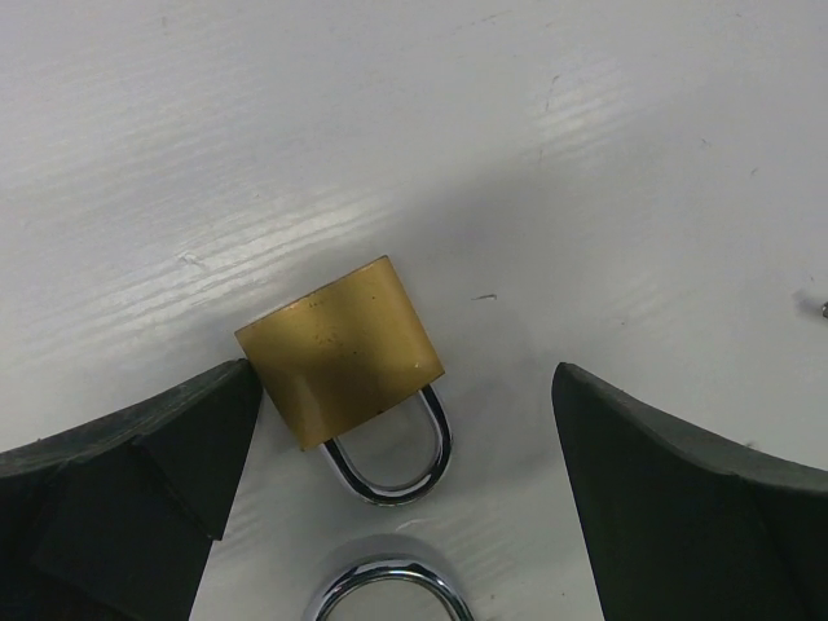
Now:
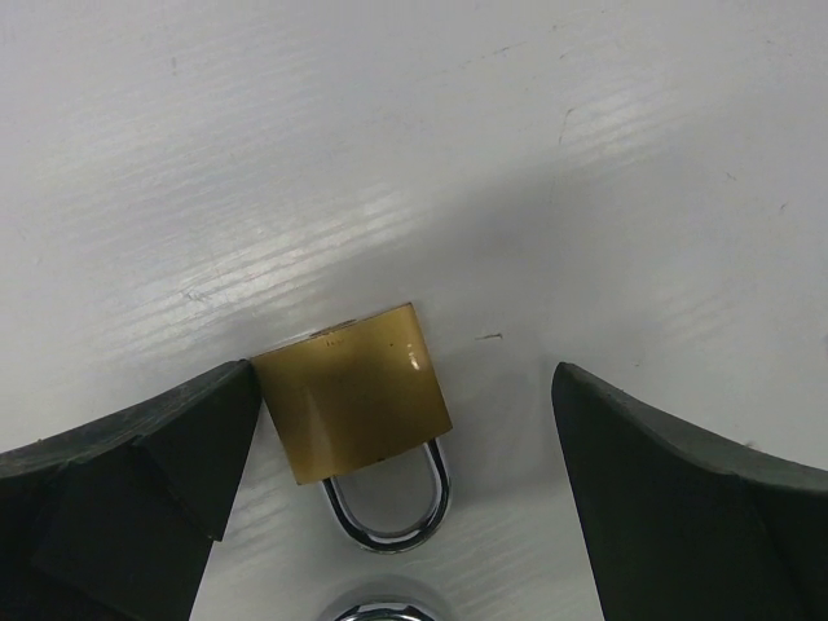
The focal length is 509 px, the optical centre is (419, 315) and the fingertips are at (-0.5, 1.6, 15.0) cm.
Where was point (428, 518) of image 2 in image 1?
[431, 468]
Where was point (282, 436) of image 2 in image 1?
[281, 409]
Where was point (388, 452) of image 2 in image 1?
[385, 403]
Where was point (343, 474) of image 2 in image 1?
[344, 432]
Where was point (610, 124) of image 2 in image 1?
[593, 92]
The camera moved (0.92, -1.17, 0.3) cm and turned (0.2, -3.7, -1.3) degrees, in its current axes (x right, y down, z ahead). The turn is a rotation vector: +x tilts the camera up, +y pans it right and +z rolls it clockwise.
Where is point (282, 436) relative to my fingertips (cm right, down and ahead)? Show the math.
Match in image 1: (281, 409)
Lens distortion: small
Without the rotation = (281, 409) rotated by (-0.2, 3.7, 1.3) degrees = (314, 407)
Parallax in x = 314 - 282 = 32 px
Pixels from centre = 314 - 419 = -105 px
Depth = (focal length * move right - pixels from centre * move ahead) / parallax = (509 * 0.92 - (-105) * 0.3) / 32 = (468.28 - (-31.5)) / 32 = 499.78 / 32 = 15.6 cm
Right of the camera = (x - centre x) * depth / focal length = (282 - 419) * 15.6 / 509 = -4.2 cm
Down from the camera = (y - centre y) * depth / focal length = (436 - 315) * 15.6 / 509 = 3.7 cm
Offset = (right, down, depth) - fingertips = (-4.2, 3.7, 15.6) - (-0.5, 1.6, 15.0) = (-3.7, 2.1, 0.6) cm
Between the fingers? no
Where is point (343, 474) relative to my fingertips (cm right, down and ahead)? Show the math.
Match in image 1: (344, 432)
Lens distortion: small
Without the rotation = (344, 432) rotated by (-0.2, 3.7, 1.3) degrees = (375, 432)
Parallax in y = 432 - 474 = -42 px
Pixels from centre = 432 - 315 = 117 px
Depth = (focal length * move down - pixels from centre * move ahead) / parallax = (509 * (-1.17) - 117 * 0.3) / (-42) = (-595.53 - 35.1) / (-42) = -630.63 / (-42) = 15.0 cm
Right of the camera = (x - centre x) * depth / focal length = (343 - 419) * 15.0 / 509 = -2.2 cm
Down from the camera = (y - centre y) * depth / focal length = (474 - 315) * 15.0 / 509 = 4.7 cm
Offset = (right, down, depth) - fingertips = (-2.2, 4.7, 15.0) - (-0.5, 1.6, 15.0) = (-1.7, 3.1, 0.0) cm
Between the fingers? no
